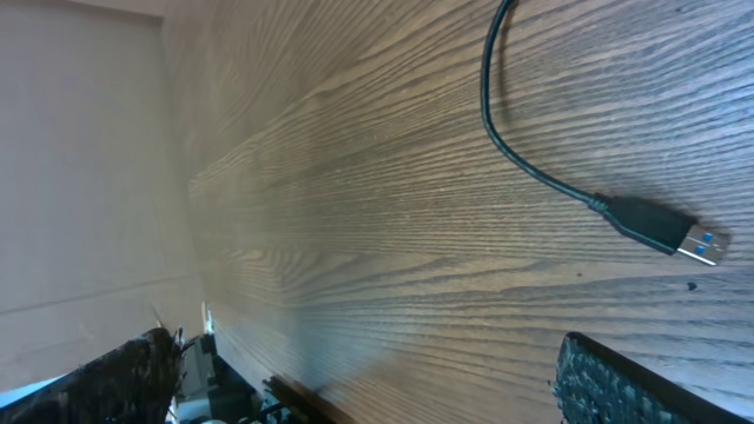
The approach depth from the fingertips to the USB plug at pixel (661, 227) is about 2.6 inches.
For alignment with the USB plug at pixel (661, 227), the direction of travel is right.
